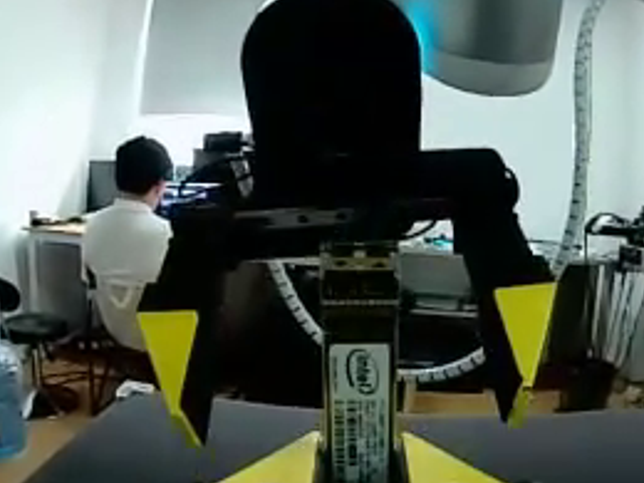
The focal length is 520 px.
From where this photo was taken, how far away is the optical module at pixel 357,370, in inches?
Around 4.0 in.
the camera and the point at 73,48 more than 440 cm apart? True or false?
false
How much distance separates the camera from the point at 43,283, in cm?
Around 256.8 cm.
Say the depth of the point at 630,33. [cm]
Its depth is about 258.9 cm.
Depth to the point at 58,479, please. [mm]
About 377 mm from the camera.
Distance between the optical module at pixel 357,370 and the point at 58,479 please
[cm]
Approximately 40.6 cm.
